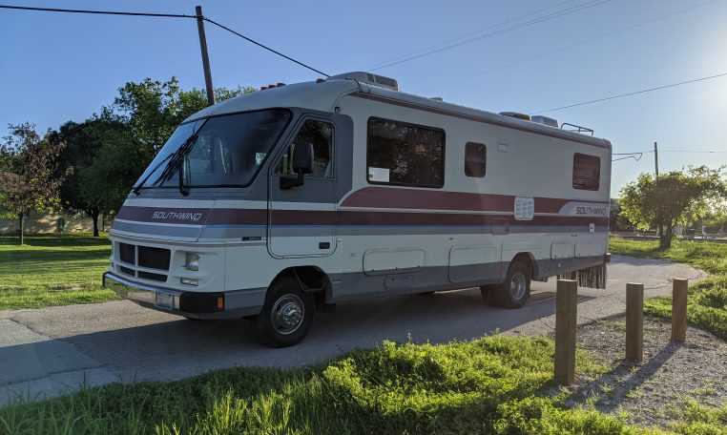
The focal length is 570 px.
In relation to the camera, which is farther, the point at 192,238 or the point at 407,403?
the point at 192,238

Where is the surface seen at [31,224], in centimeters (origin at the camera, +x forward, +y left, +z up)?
(4353, 2510, -54)

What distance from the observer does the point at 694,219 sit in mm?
29344

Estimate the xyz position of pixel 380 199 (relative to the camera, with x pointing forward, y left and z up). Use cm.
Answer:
(731, -21, 22)

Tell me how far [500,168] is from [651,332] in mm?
3210

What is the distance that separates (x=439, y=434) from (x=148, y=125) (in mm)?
22260

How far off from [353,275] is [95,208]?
36.4 metres

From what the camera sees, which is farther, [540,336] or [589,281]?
[589,281]

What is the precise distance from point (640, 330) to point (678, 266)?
15.5m

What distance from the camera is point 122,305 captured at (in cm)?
884

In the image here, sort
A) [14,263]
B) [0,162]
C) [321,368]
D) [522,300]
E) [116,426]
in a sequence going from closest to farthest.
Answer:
[116,426]
[321,368]
[522,300]
[14,263]
[0,162]

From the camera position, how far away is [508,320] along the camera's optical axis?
8.65 m

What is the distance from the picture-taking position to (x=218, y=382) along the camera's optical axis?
4547 mm

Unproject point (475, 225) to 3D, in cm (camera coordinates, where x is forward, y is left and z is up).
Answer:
(866, -169, -12)

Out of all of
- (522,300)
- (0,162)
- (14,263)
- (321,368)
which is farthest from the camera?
(0,162)

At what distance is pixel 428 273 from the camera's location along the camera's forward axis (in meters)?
8.02

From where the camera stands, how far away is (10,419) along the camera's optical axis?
3.35 metres

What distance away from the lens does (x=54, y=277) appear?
11945 millimetres

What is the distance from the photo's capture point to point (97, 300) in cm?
907

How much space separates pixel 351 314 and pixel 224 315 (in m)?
3.15

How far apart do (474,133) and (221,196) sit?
14.0 ft

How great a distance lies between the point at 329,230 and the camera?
22.2ft

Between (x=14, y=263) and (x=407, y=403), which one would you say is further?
(x=14, y=263)
